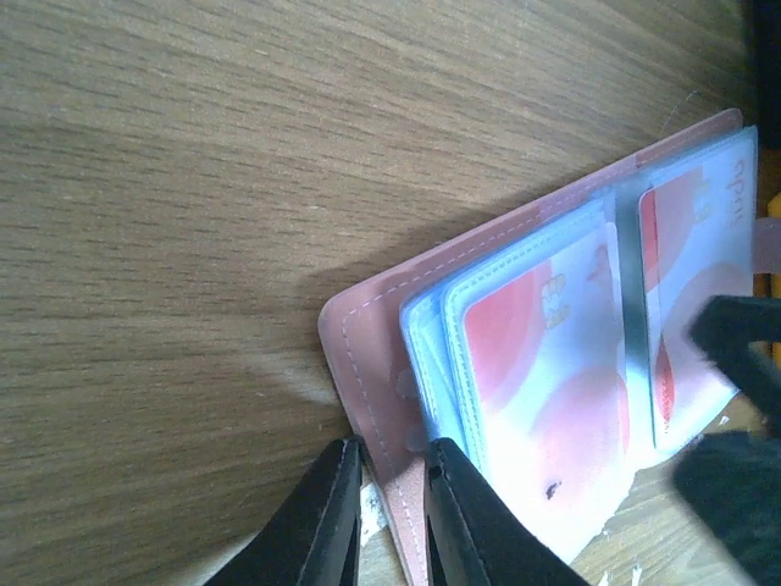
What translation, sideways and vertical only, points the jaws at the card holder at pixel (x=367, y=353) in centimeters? Left 0.5 centimeters and up 2.3 centimeters
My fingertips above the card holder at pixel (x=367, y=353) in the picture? No
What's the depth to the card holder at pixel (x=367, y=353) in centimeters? 9.2 centimeters
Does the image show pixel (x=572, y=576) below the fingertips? Yes
